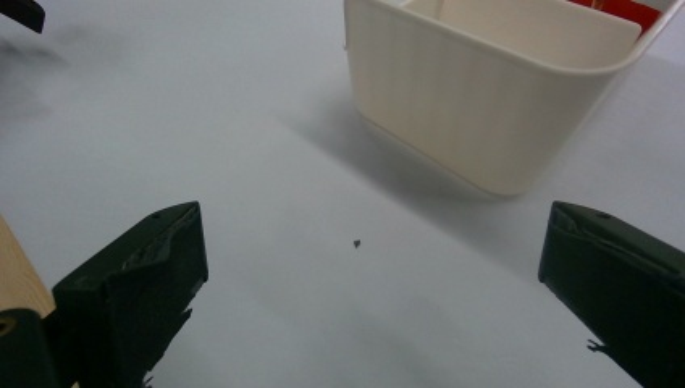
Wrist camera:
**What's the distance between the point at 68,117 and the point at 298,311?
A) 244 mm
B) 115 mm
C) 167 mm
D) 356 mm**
A)

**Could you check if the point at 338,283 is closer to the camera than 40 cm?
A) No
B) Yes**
B)

